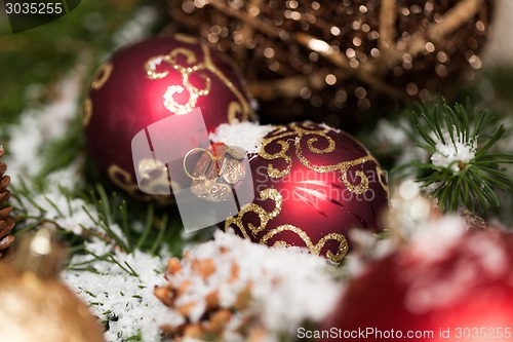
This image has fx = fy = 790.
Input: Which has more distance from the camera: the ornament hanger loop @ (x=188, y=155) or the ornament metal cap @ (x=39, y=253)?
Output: The ornament hanger loop
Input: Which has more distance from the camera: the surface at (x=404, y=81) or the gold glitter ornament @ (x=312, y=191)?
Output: The surface at (x=404, y=81)
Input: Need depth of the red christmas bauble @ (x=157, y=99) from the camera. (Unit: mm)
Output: Approximately 288 millimetres
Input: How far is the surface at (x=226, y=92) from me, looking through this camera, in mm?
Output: Approximately 297 millimetres
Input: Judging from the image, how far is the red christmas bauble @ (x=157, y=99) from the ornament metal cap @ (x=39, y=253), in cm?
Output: Approximately 9 centimetres
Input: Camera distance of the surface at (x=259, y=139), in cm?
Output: Approximately 28 centimetres
